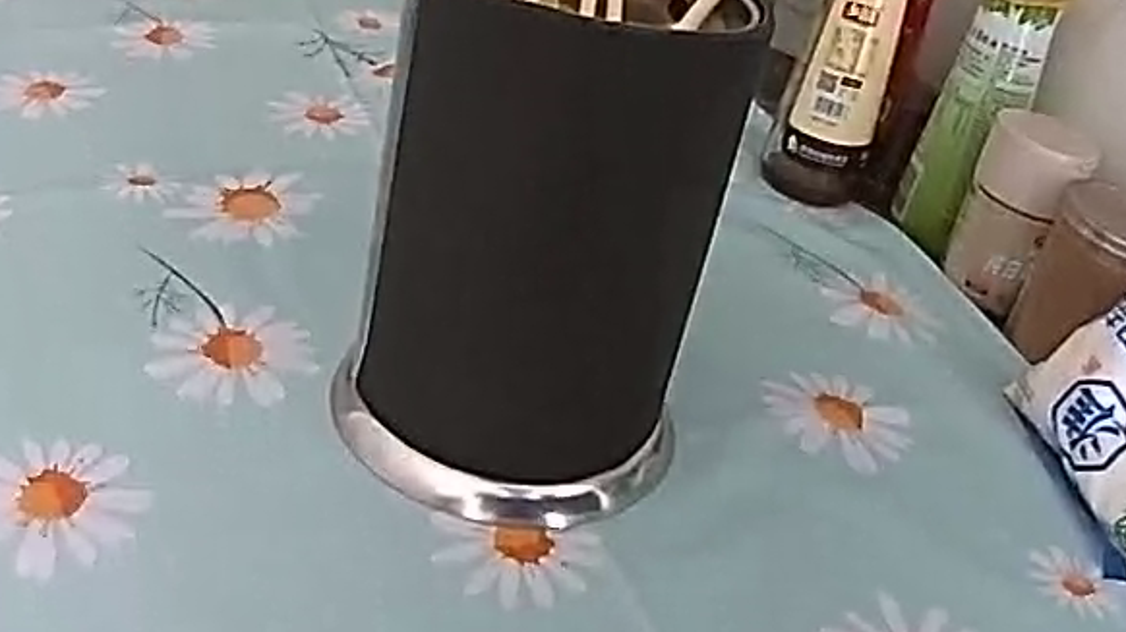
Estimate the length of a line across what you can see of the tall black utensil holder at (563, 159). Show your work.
Actual size ≈ 9.9 cm
Edge pixels: (380, 201), (705, 262)
Size in the image = √((705 − 380)² + (262 − 201)²) = 331 px
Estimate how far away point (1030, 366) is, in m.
0.53
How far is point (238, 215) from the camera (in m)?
0.50
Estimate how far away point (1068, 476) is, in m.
0.47
